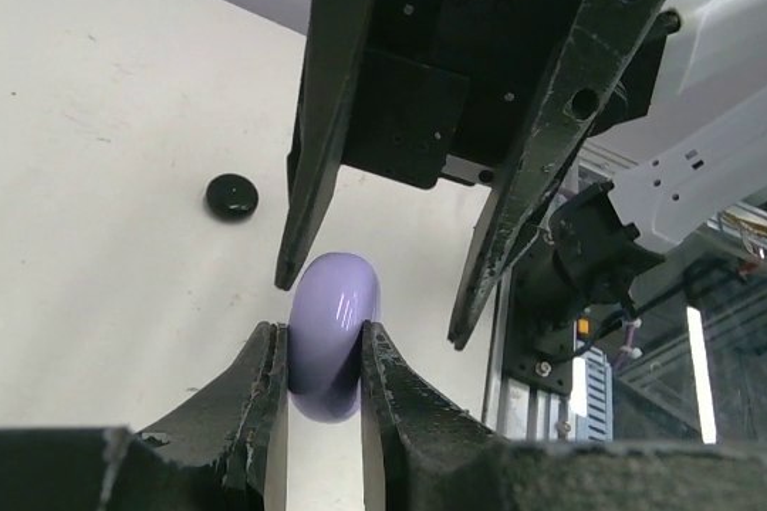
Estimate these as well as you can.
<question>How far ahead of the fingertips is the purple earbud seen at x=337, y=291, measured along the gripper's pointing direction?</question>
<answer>0.008 metres</answer>
